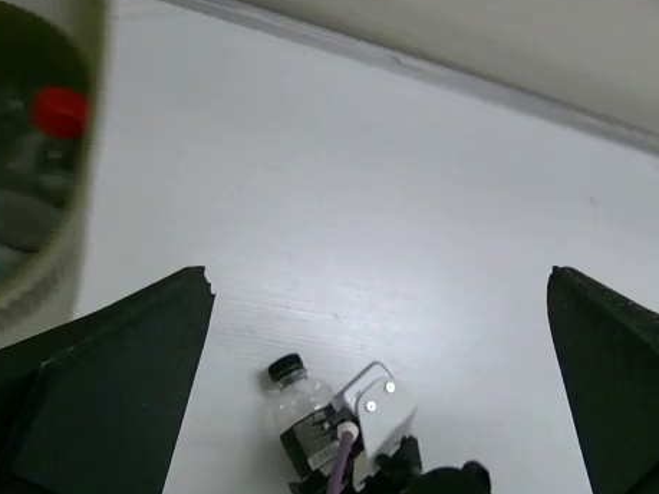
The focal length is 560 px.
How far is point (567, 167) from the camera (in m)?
0.820
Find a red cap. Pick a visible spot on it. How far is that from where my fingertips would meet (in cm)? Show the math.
Where the fingertips would meet: pixel (376, 277), depth: about 14.9 cm
Red cap: pixel (58, 108), depth: about 33.2 cm
Ahead = object depth - fingertip depth = 33.2 - 14.9 = 18.3 cm
Right of the fingertips: about -19.7 cm
Down from the fingertips: about -8.1 cm
Distance = sqrt(ahead^2 + right^2 + down^2) = sqrt(18.3^2 + (-19.7)^2 + (-8.1)^2) = 28.1 cm
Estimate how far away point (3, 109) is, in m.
0.376
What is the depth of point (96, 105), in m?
0.257
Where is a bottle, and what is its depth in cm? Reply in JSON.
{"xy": [300, 394], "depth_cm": 52.5}
